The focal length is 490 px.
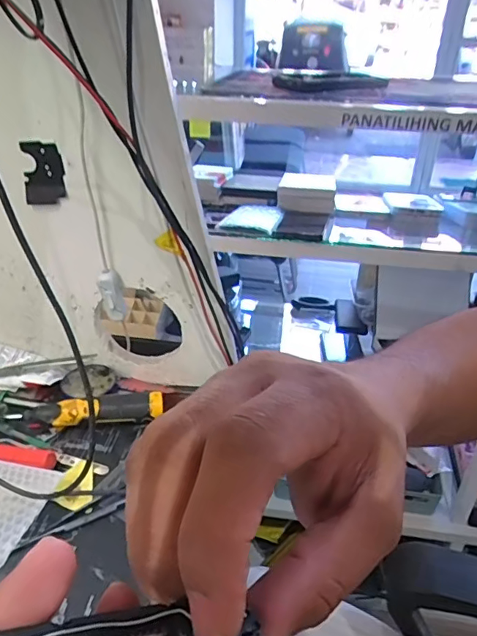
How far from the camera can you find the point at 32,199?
46.8 centimetres

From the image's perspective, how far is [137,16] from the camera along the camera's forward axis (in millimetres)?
368

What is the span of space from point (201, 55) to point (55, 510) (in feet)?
3.136

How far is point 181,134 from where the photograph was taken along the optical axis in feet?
1.399

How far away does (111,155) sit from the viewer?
43.5 centimetres

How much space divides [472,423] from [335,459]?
223 millimetres

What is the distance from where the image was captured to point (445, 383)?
0.284 m

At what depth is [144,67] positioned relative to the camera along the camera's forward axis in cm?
39.1

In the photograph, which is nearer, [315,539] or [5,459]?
[315,539]

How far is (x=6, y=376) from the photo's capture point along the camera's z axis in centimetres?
55.6

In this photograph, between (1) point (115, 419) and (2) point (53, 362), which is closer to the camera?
(1) point (115, 419)

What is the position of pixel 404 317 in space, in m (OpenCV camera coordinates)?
(0.327, -0.001, 0.960)

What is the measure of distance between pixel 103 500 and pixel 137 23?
401 millimetres

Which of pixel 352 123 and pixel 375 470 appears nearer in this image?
pixel 375 470

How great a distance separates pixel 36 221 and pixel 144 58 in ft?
0.636

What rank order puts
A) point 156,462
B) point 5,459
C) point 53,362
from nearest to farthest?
1. point 156,462
2. point 5,459
3. point 53,362

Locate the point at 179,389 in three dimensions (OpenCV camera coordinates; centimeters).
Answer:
(-7.1, 8.6, 58.6)

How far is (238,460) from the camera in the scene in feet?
0.407

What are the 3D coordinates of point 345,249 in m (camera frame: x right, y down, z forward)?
(0.162, -0.103, 0.733)

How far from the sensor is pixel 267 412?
5.23 inches

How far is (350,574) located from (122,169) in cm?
38.6

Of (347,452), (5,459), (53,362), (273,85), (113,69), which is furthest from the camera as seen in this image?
(273,85)

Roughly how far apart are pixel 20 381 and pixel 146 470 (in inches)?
18.49
